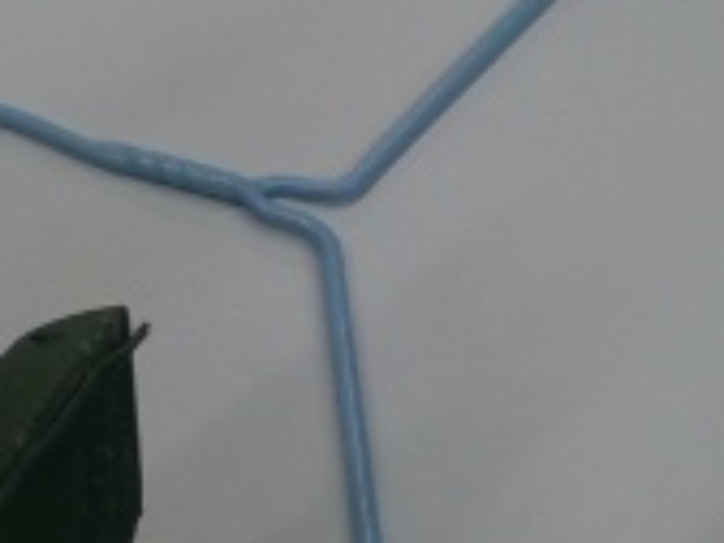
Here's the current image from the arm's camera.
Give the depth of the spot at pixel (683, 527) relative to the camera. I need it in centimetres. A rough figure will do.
16
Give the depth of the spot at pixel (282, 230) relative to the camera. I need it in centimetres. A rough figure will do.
19
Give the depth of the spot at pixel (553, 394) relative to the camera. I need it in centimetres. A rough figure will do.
18
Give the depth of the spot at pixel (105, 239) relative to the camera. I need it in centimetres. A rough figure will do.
19
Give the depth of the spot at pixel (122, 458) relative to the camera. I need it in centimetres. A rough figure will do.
9
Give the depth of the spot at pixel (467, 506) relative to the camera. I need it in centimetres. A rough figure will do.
16
